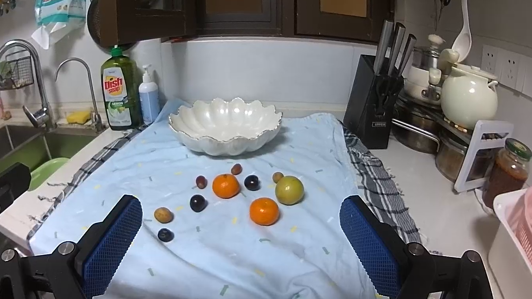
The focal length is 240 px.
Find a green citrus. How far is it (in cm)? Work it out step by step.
Pixel: (289, 189)
Edges: (289, 175), (289, 205)
Apparent size = 205 - 175 = 30 px
Real size: about 5.0 cm
Depth = focal length * real size / apparent size = 240 * 5.0 / 30 = 40.0 cm
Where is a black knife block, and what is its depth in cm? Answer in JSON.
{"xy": [374, 105], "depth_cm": 53.9}
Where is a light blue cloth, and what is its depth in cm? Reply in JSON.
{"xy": [230, 263], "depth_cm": 27.7}
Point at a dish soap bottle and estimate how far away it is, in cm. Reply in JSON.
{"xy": [119, 89], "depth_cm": 64.3}
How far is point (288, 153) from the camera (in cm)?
55.9
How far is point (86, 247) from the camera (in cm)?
6.5
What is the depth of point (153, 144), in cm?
59.5
